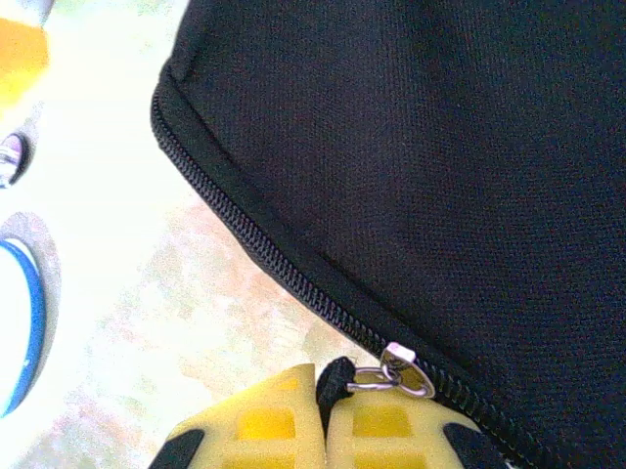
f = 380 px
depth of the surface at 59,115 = 28.4 cm
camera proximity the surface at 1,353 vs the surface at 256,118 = The surface at 256,118
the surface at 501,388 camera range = 11.4 cm
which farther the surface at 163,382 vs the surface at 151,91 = The surface at 151,91
